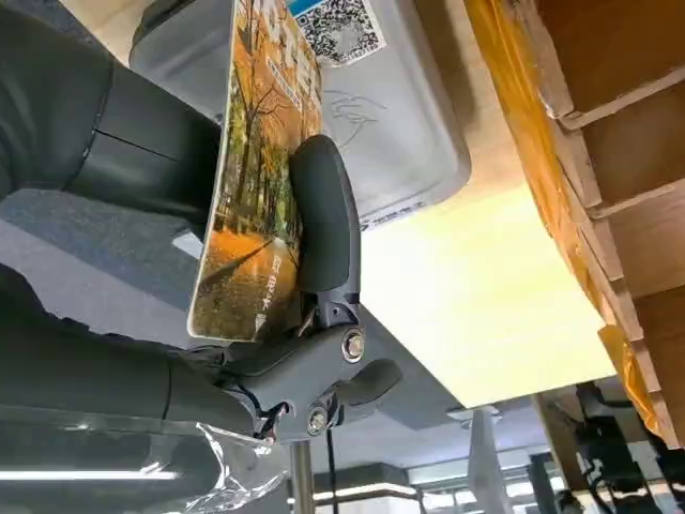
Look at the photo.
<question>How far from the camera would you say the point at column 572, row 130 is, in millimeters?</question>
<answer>112 mm</answer>
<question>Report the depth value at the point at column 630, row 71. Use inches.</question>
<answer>3.9 in</answer>
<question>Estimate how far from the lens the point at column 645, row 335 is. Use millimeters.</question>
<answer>183 mm</answer>
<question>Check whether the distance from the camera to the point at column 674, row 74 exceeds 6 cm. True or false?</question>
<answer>true</answer>
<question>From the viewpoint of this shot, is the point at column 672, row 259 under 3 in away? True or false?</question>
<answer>false</answer>
